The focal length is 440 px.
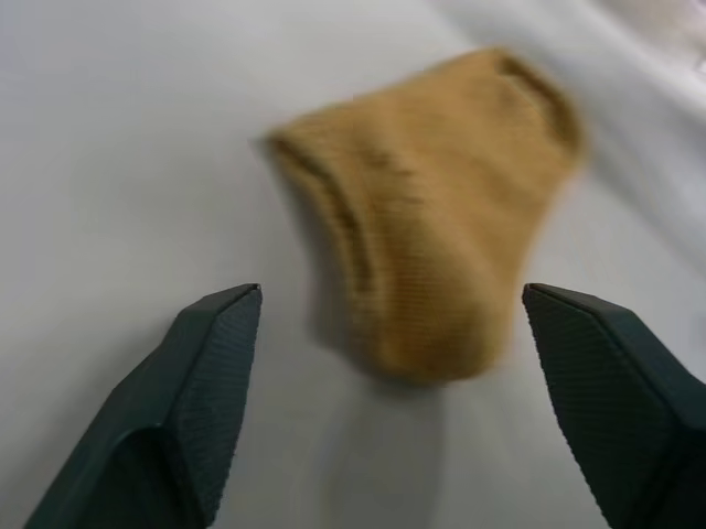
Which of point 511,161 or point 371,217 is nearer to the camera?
point 371,217

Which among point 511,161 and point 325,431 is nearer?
point 325,431

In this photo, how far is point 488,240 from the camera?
5.62 inches

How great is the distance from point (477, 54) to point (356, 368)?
181mm

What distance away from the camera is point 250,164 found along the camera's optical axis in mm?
135

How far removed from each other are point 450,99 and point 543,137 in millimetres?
51

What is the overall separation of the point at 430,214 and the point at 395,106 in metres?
0.063

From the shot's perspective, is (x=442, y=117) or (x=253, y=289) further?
(x=442, y=117)

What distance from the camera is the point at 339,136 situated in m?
0.134

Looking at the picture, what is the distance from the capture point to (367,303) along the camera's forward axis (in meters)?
0.109

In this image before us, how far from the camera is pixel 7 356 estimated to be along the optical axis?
8.7 cm

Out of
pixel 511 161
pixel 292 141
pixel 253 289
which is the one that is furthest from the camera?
pixel 511 161

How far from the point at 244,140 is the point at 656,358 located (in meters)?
0.123

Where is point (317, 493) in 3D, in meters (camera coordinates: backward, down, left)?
(-0.093, 0.049, 0.008)

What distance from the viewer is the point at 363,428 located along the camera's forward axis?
105 mm

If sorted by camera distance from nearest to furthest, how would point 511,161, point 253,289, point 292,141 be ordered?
1. point 253,289
2. point 292,141
3. point 511,161

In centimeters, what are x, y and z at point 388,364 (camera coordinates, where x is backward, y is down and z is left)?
(-11.0, 2.5, -0.9)

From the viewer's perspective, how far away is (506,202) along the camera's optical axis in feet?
0.539

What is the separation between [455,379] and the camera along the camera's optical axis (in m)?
0.108

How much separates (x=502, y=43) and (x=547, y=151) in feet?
0.349

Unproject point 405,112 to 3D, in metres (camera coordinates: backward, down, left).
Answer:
(-0.161, -0.057, -0.019)

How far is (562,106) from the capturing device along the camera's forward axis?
8.83 inches

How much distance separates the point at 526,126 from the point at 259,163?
0.131 m
